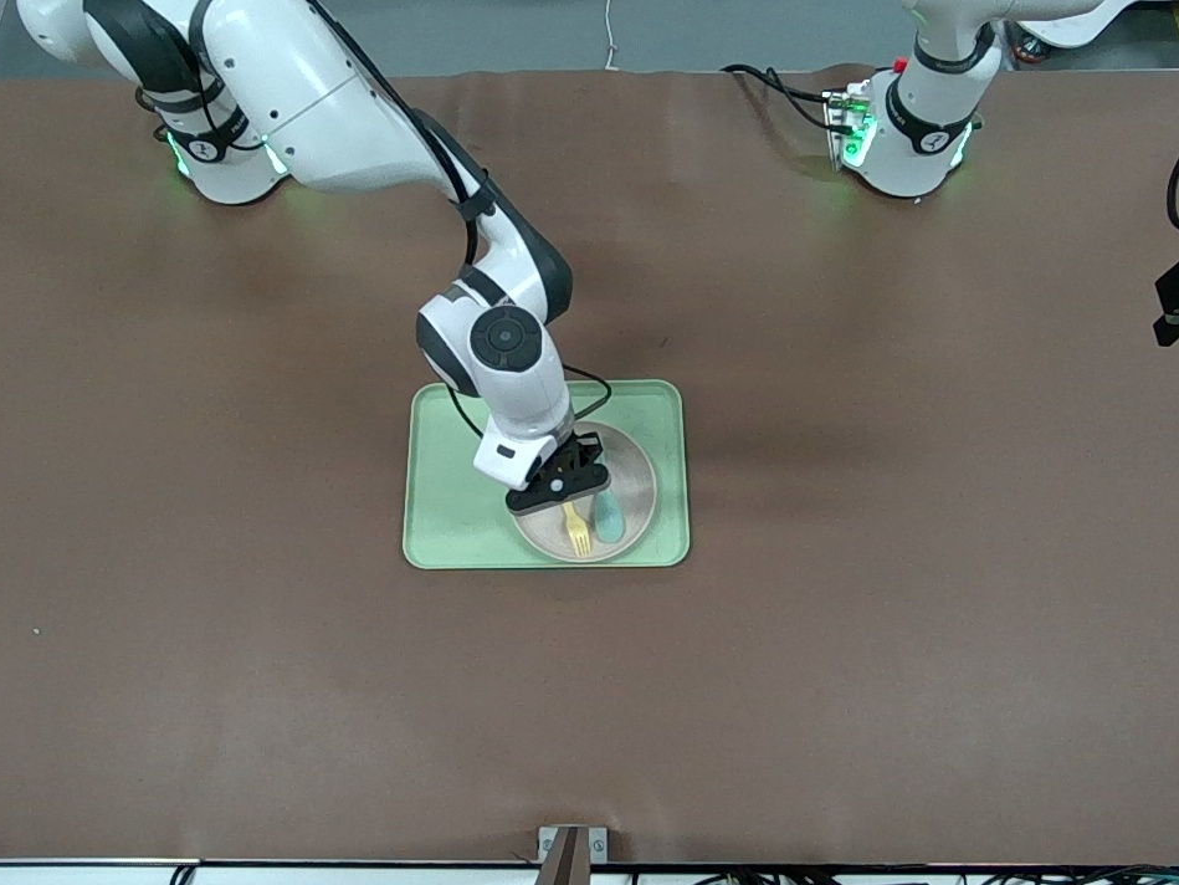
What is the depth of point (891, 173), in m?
1.260
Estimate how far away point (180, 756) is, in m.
1.010
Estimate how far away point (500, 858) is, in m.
0.965
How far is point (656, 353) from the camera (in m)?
1.196
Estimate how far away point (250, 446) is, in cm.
115.9
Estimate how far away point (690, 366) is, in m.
1.188
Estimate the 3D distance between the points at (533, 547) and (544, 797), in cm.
30.5
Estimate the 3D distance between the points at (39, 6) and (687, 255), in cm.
87.0
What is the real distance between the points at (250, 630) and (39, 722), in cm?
27.6
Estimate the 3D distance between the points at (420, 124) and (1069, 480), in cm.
95.8
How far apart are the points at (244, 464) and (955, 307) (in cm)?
105.8
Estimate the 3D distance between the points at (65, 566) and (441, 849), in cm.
62.8
